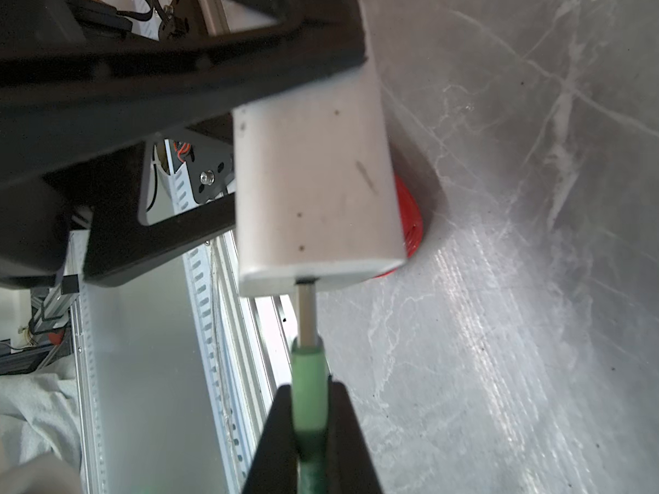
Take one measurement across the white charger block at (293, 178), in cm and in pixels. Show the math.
Real span ≈ 3.0 cm
Edges: (236, 187), (391, 163)
Apparent span = sqrt((391 - 236)^2 + (187 - 163)^2) = 157 px
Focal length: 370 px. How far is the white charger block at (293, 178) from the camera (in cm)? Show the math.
Depth = focal length * real span / apparent span = 370 * 3.0 / 157 = 7.1 cm
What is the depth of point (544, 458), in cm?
14.8
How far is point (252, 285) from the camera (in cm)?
7.4
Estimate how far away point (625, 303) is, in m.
0.13
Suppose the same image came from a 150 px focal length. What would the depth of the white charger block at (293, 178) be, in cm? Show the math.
Depth = focal length * real span / apparent span = 150 * 3.0 / 157 = 2.9 cm
